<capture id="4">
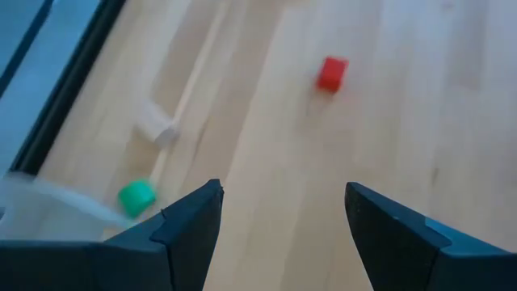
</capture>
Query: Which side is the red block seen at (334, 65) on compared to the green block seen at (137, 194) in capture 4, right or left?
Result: right
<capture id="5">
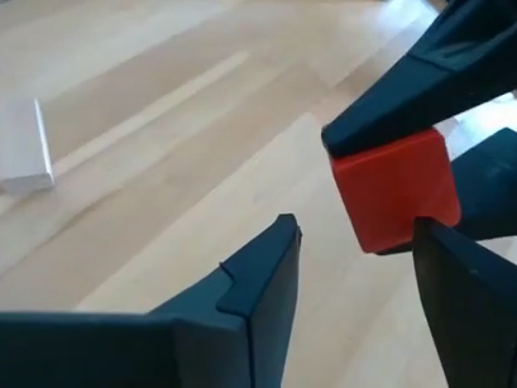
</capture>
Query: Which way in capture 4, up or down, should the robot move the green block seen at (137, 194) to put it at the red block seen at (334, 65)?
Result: up
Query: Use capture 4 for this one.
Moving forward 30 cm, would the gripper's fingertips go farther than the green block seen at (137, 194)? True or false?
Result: true
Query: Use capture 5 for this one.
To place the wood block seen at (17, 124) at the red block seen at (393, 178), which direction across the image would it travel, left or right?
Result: right
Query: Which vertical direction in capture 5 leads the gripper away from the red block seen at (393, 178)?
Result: down
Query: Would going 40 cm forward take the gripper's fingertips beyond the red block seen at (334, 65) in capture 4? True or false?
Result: true
